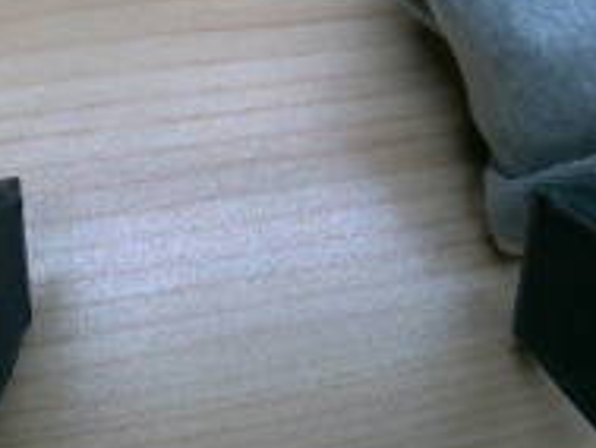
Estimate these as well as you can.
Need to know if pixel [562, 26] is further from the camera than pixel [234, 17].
no
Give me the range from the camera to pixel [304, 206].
about 11.5 centimeters
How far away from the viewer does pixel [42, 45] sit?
about 12.2 centimeters
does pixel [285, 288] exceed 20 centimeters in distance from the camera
no
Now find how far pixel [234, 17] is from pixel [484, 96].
about 5.4 centimeters
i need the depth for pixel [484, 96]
about 10.0 centimeters
